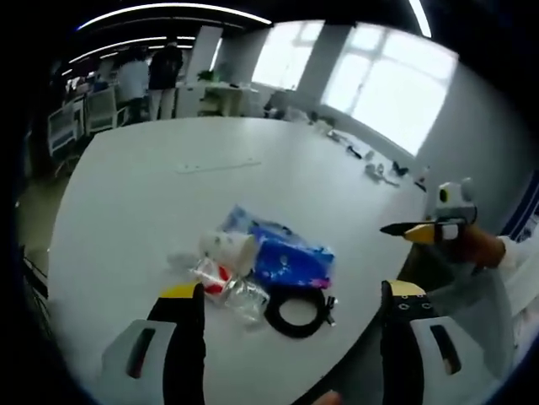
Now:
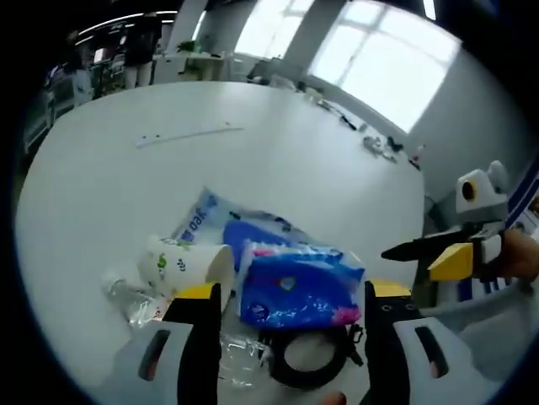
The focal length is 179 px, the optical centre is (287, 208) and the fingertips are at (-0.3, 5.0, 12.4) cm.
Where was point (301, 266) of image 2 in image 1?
[293, 249]
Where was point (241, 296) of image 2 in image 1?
[255, 264]
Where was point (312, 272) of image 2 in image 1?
[299, 254]
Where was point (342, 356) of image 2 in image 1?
[321, 317]
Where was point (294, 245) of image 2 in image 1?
[291, 242]
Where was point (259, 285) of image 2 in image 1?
[267, 259]
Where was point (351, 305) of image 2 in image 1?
[325, 277]
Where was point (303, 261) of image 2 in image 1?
[295, 247]
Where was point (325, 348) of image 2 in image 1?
[309, 310]
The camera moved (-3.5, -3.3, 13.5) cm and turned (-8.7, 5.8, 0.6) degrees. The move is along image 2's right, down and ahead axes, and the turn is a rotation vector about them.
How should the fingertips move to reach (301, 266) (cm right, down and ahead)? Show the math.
In image 1: (293, 249)
Lens distortion: small
Without the rotation = (293, 249) rotated by (8.7, -5.8, -0.6) degrees = (275, 221)
Parallax in y = 221 − 266 = -45 px
Pixels from centre = 221 − 208 = 13 px
Depth = (focal length × move down − pixels from centre × move ahead) / parallax = (179 × (-3.3) − 13 × 13.5) / (-45) = (-590.7 − 175.5) / (-45) = -766.2 / (-45) = 17.0 cm
Right of the camera ≈ 1.4 cm
Down from the camera ≈ 5.7 cm
Offset = (right, down, depth) − fingertips = (1.4, 5.7, 17.0) − (-0.3, 5.0, 12.4) = (1.7, 0.7, 4.6) cm
Between the fingers? no
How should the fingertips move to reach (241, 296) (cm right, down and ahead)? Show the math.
In image 1: (255, 264)
Lens distortion: too large to triangulate
Estimated depth ≈ 14.9 cm
Right of the camera ≈ -4.3 cm
Down from the camera ≈ 8.2 cm
Offset = (right, down, depth) − fingertips = (-4.3, 8.2, 14.9) − (-0.3, 5.0, 12.4) = (-4.0, 3.2, 2.5) cm
Between the fingers? no
